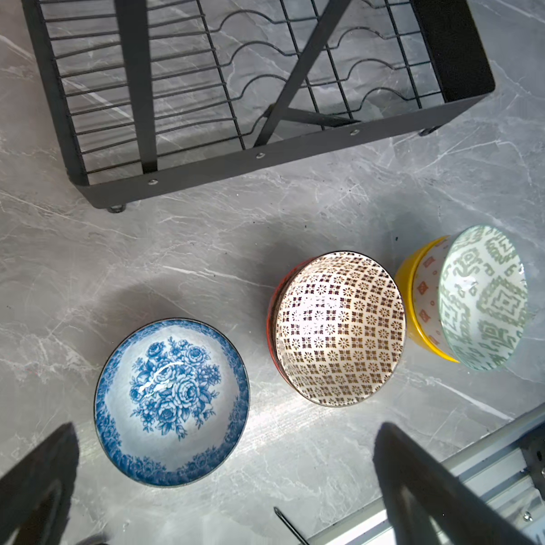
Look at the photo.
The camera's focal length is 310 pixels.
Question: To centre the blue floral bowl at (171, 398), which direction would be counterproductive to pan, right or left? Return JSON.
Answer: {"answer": "right"}

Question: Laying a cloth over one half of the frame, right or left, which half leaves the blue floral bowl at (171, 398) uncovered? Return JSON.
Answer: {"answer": "right"}

